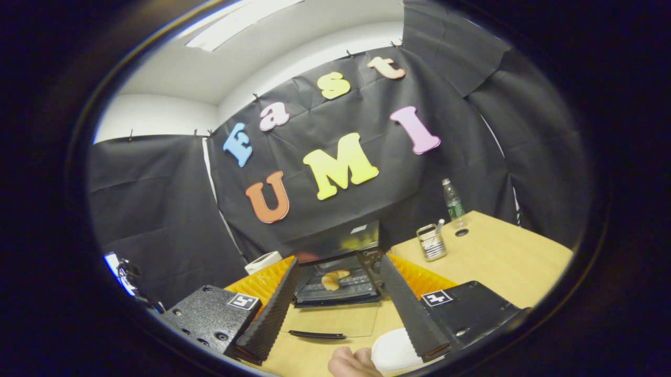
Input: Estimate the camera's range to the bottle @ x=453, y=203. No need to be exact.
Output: 21 in
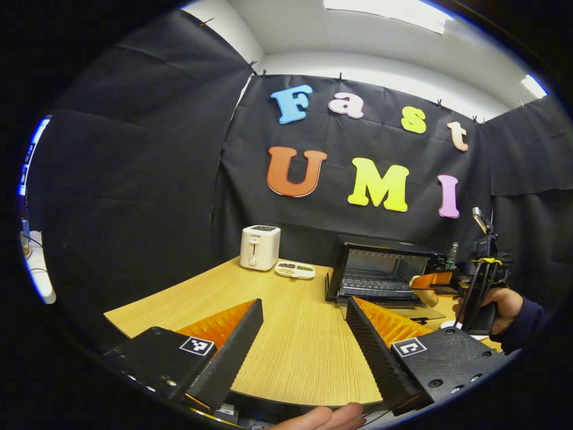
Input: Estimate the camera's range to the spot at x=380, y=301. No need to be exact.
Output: 16 in
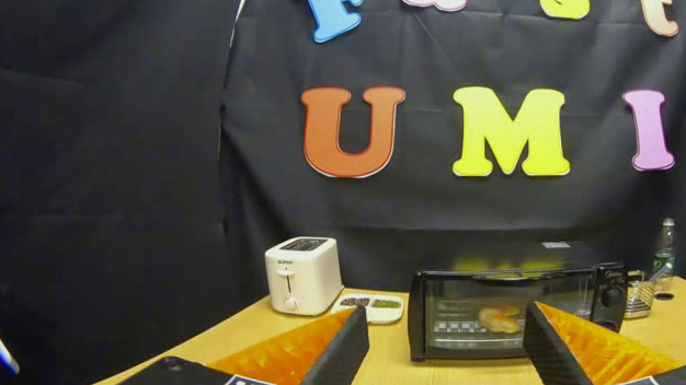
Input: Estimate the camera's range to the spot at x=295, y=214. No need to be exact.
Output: 39 in
